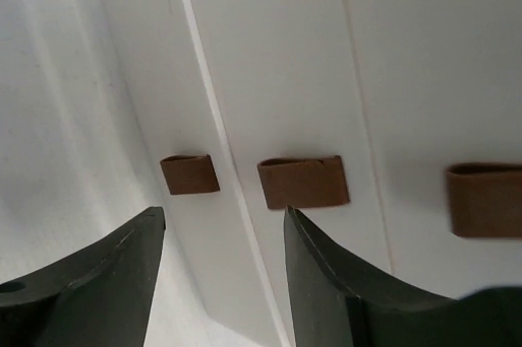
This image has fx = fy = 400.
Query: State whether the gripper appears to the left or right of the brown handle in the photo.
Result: left
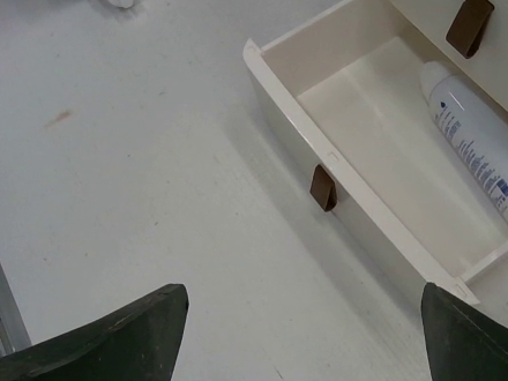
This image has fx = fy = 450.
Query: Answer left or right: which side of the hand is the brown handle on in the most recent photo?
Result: right
